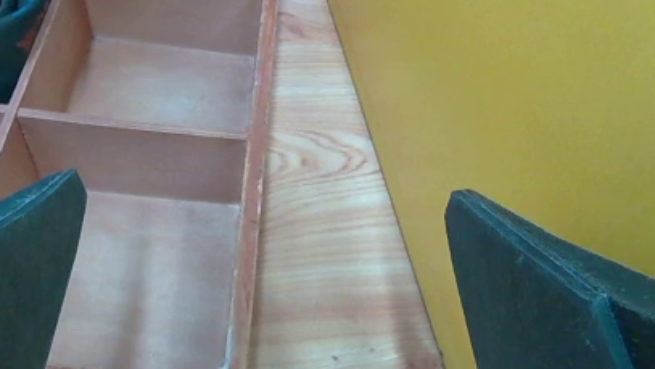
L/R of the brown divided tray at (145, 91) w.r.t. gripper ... left
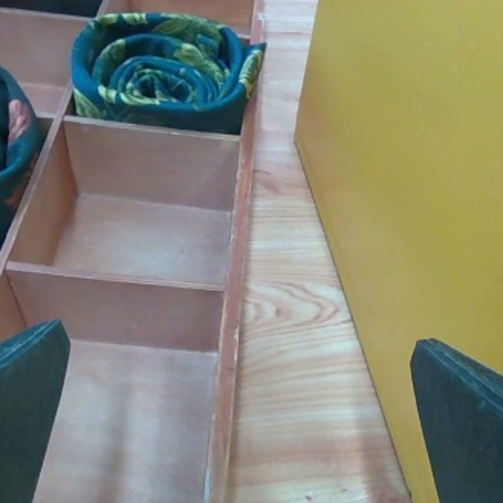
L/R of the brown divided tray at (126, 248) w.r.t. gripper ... left
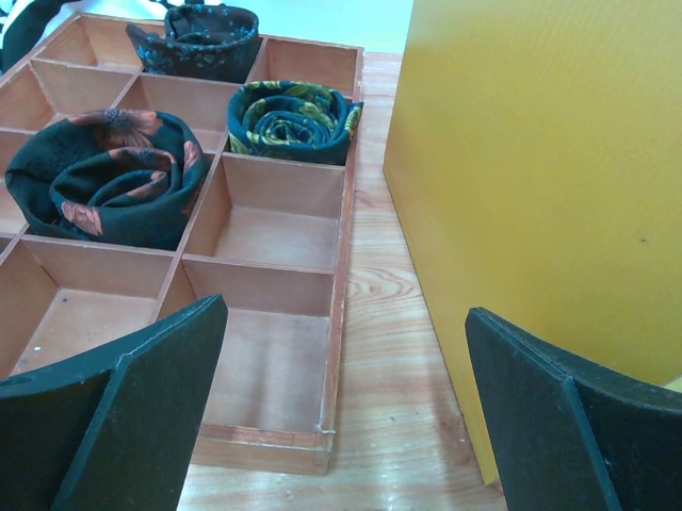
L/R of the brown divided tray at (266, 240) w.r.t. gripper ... left
